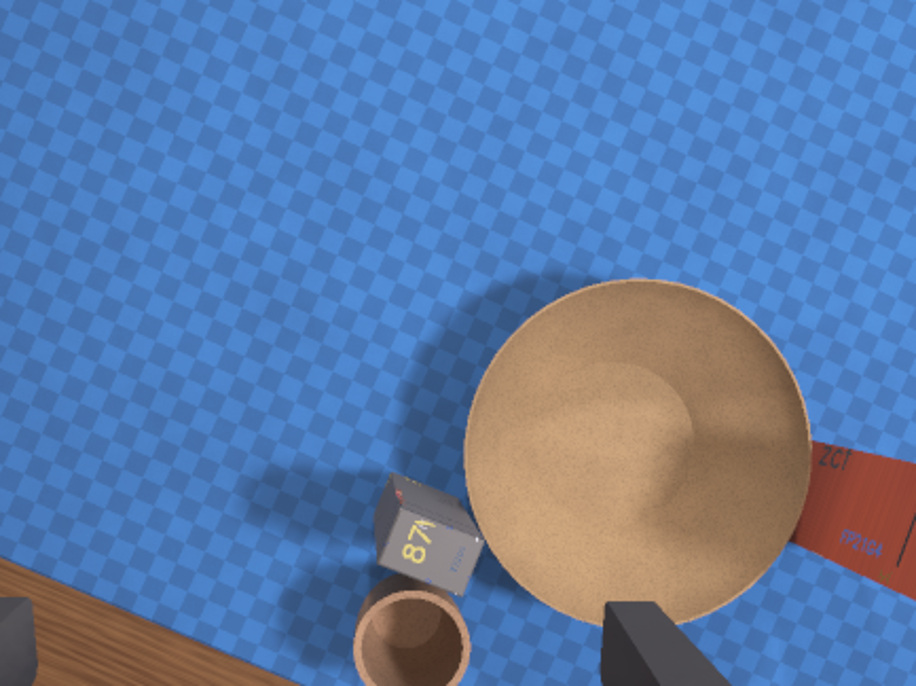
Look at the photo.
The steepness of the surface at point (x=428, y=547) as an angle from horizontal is 0°.
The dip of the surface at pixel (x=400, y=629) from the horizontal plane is 0°.
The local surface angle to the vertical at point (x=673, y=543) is 48°.
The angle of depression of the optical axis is 84°.
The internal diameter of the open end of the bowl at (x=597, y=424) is 14.8 cm.
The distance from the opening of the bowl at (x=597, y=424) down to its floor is 4.0 cm.
